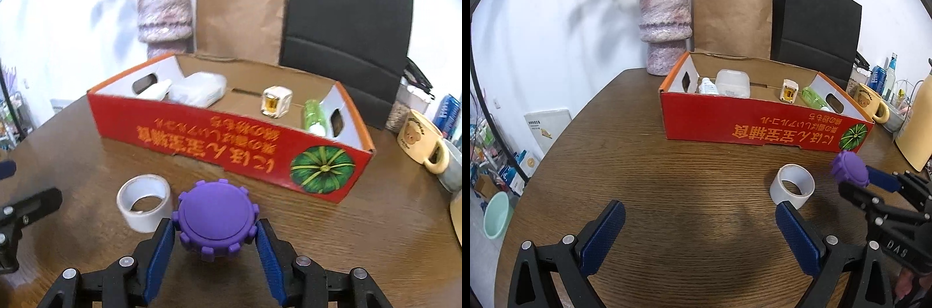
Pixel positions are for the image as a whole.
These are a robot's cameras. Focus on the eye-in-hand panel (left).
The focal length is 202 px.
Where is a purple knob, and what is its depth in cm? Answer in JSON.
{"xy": [217, 220], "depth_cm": 11.3}
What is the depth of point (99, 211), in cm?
16.7
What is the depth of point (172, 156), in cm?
22.6
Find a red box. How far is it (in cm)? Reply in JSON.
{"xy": [227, 143], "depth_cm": 18.3}
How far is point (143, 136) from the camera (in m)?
0.221
